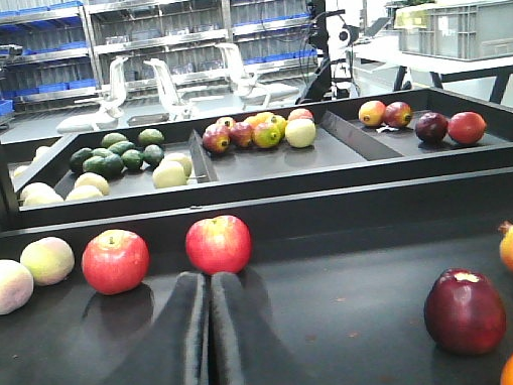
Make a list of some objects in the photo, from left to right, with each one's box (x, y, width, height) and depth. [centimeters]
1. red apple: [82, 229, 68, 66], 70.7 cm
2. red apple: [185, 215, 67, 60], 71.7 cm
3. red apple: [203, 124, 27, 30], 138.3 cm
4. red apple: [230, 122, 23, 26], 141.7 cm
5. red apple: [287, 108, 26, 13], 150.6 cm
6. red apple: [358, 100, 28, 27], 145.1 cm
7. red apple: [382, 102, 30, 26], 139.2 cm
8. red apple: [415, 112, 33, 31], 121.4 cm
9. red apple: [424, 268, 82, 87], 49.2 cm
10. red apple: [447, 112, 40, 33], 115.4 cm

